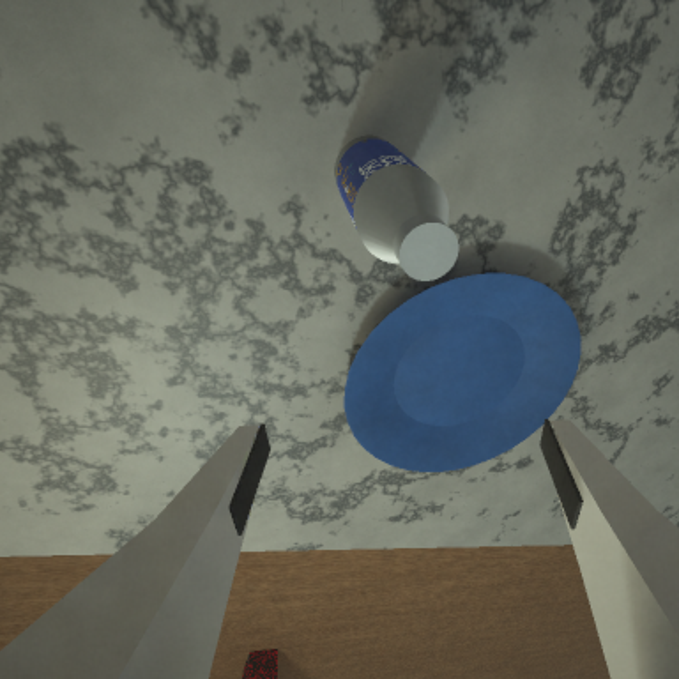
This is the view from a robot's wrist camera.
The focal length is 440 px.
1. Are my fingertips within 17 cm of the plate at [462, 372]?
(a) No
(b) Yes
a
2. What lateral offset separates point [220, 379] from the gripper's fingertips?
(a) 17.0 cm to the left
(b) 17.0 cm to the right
a
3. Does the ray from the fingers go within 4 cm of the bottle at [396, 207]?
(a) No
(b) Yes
b
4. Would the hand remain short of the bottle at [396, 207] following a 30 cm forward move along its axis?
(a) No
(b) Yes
a
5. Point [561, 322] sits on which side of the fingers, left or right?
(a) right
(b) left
a
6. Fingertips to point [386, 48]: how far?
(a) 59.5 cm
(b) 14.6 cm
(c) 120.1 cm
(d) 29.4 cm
d
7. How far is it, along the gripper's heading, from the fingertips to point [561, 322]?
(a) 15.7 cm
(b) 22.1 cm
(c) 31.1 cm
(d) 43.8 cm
c
